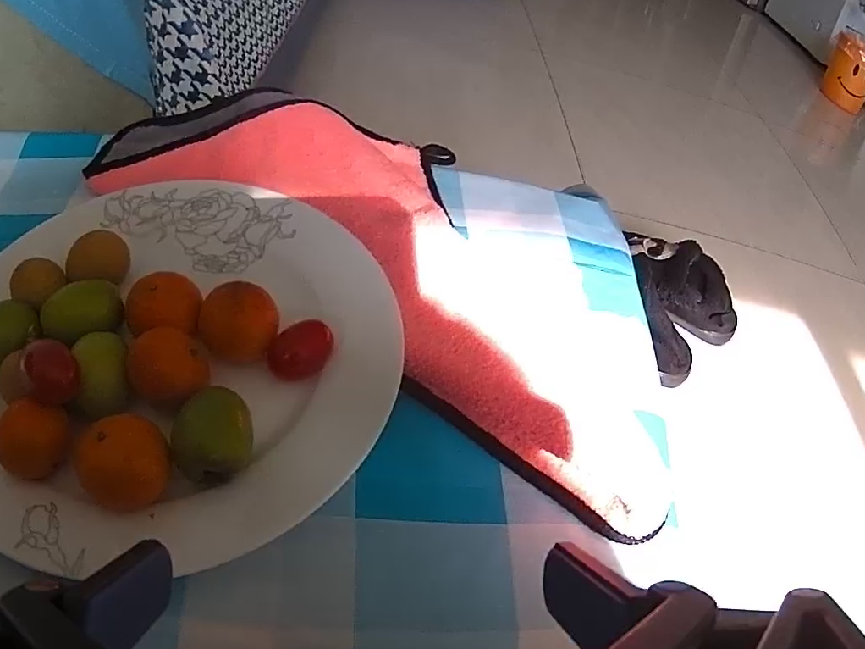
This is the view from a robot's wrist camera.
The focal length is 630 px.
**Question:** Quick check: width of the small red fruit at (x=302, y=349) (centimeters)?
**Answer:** 2.7 centimeters

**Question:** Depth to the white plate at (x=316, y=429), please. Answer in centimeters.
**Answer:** 22.4 centimeters

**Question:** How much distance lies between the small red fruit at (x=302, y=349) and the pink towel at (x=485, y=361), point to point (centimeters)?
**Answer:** 6.9 centimeters

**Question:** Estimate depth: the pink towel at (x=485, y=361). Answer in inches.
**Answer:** 9.3 inches

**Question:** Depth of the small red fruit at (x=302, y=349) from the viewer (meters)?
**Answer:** 0.233 meters

